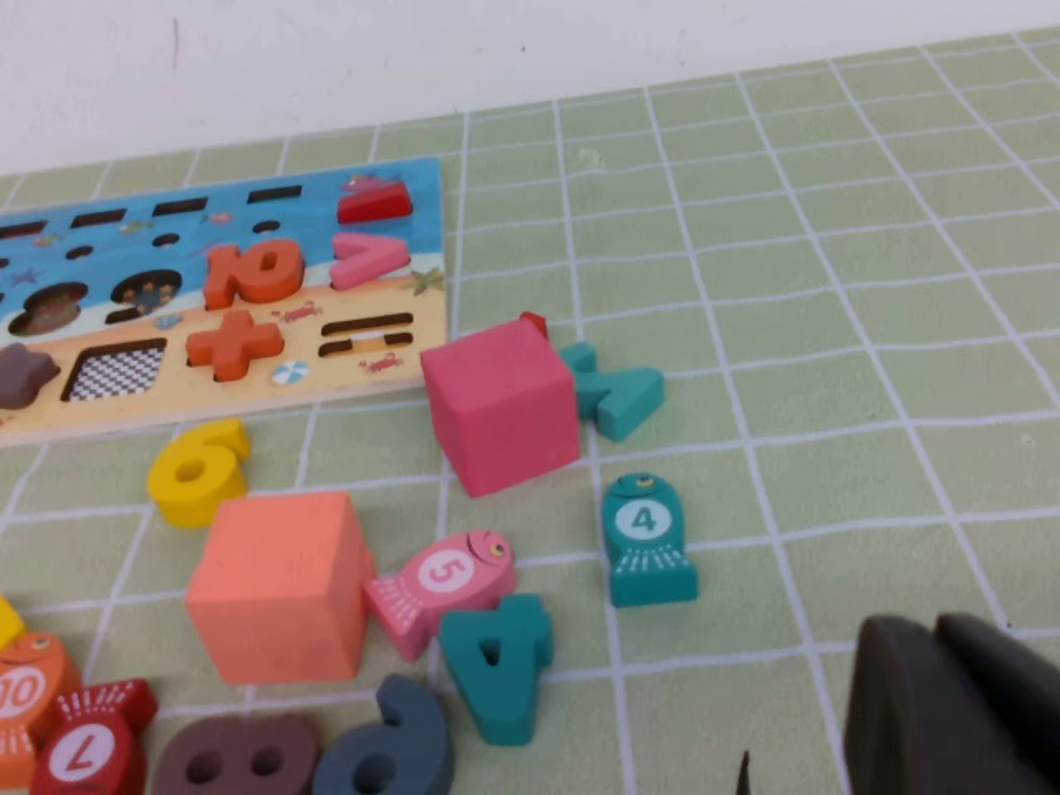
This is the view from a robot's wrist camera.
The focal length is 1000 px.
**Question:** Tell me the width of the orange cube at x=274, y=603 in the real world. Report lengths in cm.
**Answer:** Best guess: 4.6 cm.

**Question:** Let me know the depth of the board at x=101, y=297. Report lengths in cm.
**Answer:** Roughly 43.7 cm.

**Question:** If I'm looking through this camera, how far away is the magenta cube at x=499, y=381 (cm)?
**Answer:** 29.8 cm or so.

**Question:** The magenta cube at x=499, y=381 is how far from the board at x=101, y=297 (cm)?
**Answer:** Close to 22.6 cm.

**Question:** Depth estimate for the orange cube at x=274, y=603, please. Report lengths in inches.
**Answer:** 9.8 in from the camera.

